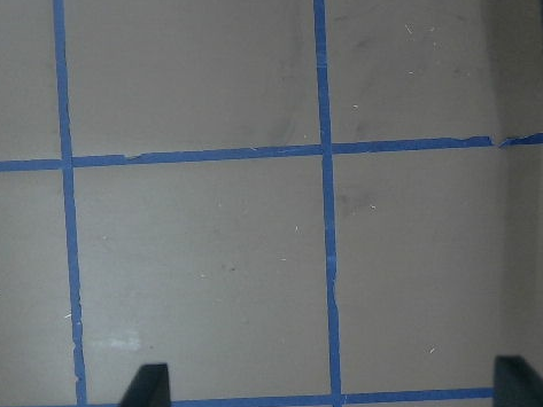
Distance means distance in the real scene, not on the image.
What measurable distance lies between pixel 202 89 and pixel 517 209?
1.024ft

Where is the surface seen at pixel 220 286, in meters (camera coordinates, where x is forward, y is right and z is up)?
(0.509, -0.048, -0.078)

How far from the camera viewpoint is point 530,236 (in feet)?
1.608

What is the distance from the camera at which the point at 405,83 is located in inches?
18.99

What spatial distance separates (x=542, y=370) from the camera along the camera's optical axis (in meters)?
0.501

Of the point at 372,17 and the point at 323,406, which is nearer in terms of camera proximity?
the point at 372,17

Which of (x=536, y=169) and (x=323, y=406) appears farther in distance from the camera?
(x=323, y=406)

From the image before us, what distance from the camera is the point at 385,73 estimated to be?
0.482 metres

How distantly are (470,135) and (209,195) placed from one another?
248mm

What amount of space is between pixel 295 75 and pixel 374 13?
91 mm

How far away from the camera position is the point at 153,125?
1.632 feet

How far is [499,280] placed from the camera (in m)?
0.496

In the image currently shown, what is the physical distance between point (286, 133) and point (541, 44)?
24.6 centimetres

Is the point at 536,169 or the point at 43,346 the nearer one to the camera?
the point at 536,169

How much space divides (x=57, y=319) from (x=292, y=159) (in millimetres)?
270

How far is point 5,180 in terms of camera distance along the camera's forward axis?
0.509m

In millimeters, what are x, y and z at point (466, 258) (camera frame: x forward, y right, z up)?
(495, 182, -51)

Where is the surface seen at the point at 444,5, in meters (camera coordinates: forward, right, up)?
(0.474, 0.158, 0.181)

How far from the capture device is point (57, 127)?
502 millimetres

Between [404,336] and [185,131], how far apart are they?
282mm

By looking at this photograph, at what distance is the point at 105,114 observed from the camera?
49.9 centimetres
